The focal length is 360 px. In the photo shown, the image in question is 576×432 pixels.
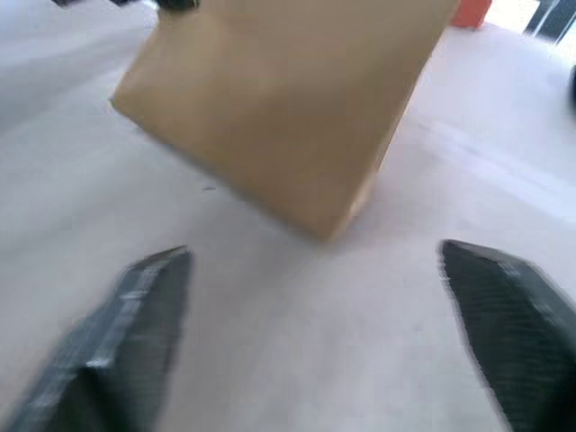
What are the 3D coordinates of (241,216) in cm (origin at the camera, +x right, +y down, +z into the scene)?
(-2.7, 0.0, 23.3)

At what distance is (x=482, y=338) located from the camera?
0.08 m

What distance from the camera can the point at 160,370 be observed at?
0.236 feet

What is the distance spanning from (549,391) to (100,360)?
0.246 feet

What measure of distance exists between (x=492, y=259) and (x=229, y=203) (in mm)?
183

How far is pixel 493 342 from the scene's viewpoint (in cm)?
7.5

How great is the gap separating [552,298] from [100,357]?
7.9 cm

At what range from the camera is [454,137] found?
1.048 ft

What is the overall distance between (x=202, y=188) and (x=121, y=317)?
0.19 metres

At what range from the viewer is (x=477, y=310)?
8.2 cm

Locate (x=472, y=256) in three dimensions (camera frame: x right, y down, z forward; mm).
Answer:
(45, 10, 84)

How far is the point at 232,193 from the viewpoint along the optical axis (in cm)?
24.6

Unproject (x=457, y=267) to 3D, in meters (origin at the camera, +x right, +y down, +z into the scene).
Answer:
(0.046, 0.014, 0.093)

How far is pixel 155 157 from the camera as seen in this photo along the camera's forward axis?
267 millimetres

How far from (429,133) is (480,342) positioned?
275mm

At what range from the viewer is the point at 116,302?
65 millimetres

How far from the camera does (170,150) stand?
273 millimetres
